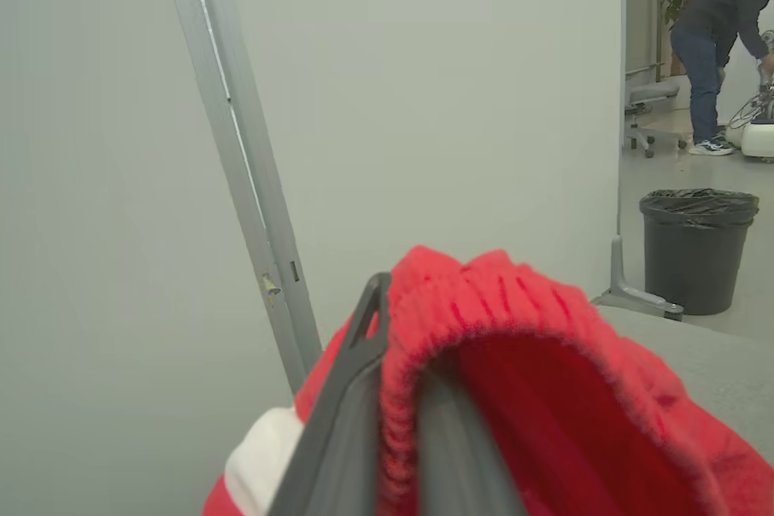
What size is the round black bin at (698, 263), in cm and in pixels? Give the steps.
Physical size ≈ 36.4 cm
Endpoints: (698, 189), (698, 315)
Size in pixels = 315 - 189 = 126 px
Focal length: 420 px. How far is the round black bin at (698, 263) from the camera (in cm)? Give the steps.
Distance from the camera = focal length · physical size / size in pixels = 420 · 36.4 / 126 = 121.3 cm
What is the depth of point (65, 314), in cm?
49.1
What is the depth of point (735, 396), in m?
0.435
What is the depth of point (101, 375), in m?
0.525
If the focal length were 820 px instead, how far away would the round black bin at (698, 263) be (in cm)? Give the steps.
Distance from the camera = focal length · physical size / size in pixels = 820 · 36.4 / 126 = 236.9 cm
